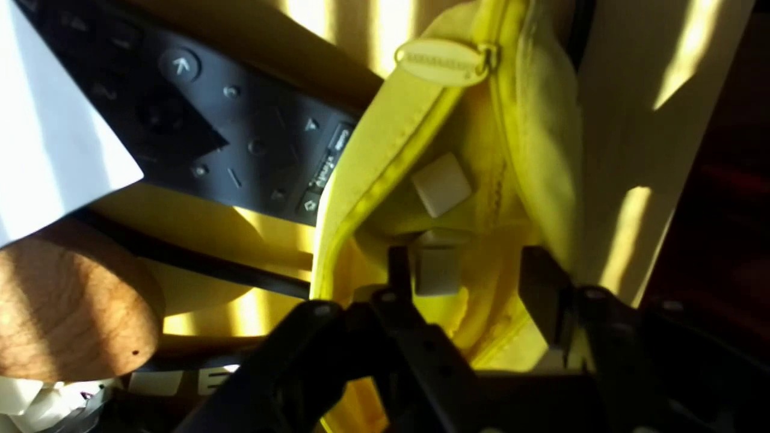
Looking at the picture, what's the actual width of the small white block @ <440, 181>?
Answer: 1.8 cm.
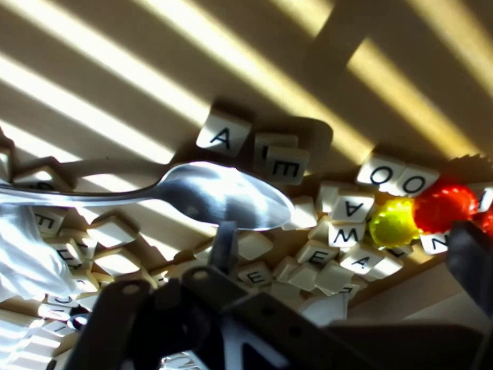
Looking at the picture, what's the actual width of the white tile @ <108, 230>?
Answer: 1.9 cm.
